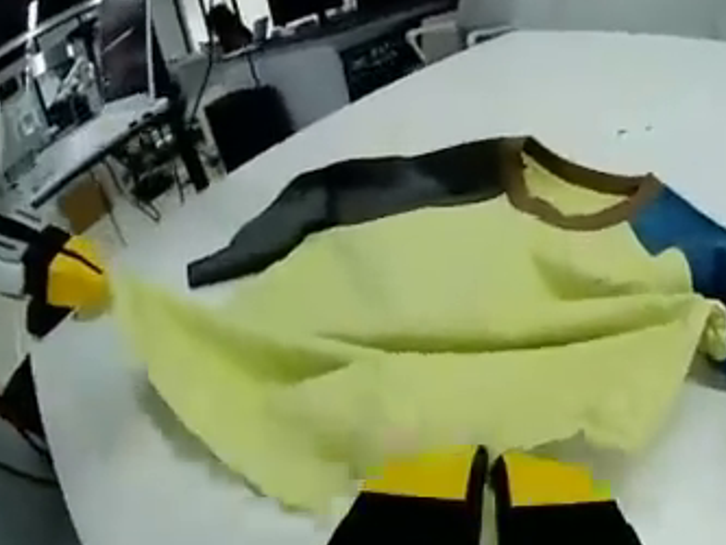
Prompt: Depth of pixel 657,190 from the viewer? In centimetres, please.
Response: 29.3

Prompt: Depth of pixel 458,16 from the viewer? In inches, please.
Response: 82.8

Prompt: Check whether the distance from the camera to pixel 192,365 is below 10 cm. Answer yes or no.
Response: no

